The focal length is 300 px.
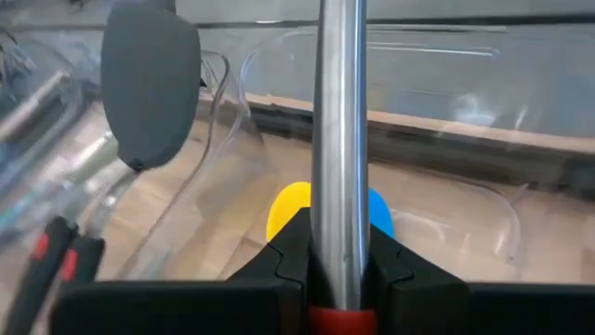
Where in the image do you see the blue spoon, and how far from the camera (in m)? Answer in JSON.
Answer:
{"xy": [379, 209], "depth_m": 0.194}

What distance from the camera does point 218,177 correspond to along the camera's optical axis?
27.6cm

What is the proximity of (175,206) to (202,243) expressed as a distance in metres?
0.054

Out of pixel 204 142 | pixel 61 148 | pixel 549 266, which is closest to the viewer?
pixel 549 266

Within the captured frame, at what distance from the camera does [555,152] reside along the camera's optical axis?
0.176 m

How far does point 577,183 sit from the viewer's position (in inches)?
6.79

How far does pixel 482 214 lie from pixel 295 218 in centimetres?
14.8

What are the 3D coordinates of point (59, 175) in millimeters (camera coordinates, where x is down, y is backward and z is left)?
(8, -358, 286)

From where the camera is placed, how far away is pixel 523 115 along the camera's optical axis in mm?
212

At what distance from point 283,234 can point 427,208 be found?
0.149 metres

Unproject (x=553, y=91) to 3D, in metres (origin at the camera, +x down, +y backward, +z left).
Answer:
(-0.056, -0.216, -0.185)

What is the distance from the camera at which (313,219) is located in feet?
0.235

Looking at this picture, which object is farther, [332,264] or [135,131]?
[135,131]

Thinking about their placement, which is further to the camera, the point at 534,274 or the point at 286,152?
the point at 286,152

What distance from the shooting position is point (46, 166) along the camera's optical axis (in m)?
0.379

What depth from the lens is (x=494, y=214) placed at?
0.605 feet

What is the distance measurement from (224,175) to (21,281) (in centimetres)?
16.2

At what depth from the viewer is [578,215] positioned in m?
0.170

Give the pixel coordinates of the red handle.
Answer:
(339, 323)
